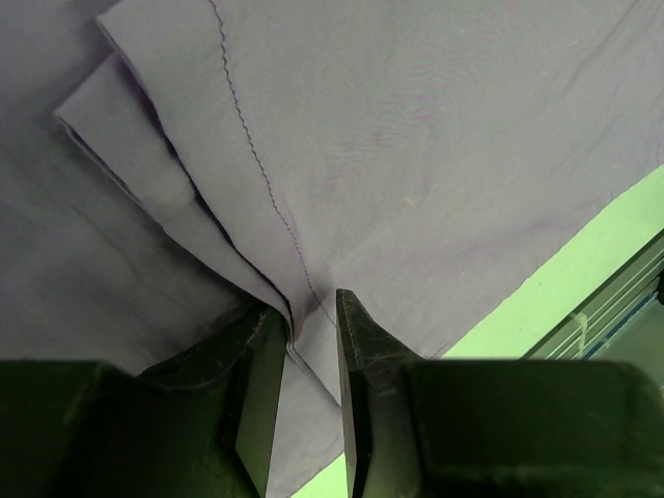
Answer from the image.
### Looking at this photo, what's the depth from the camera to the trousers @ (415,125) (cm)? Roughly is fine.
I'd say 15 centimeters.

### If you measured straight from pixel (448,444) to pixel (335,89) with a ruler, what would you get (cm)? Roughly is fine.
Roughly 12 centimeters.

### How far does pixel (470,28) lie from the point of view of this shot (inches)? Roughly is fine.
Approximately 6 inches.

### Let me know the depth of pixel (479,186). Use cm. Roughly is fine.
Maybe 18 centimeters.

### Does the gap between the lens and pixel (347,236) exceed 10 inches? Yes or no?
No.

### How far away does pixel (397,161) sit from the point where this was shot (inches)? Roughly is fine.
About 6 inches from the camera.

